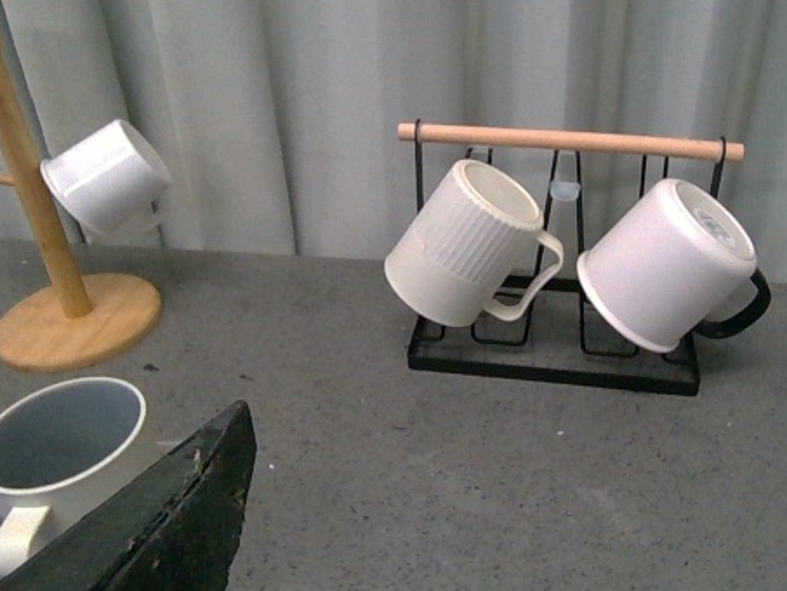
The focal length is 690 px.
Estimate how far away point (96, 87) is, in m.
0.619
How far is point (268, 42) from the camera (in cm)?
60.6
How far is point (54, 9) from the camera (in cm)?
57.6
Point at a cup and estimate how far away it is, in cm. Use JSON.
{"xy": [480, 221], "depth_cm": 45.7}
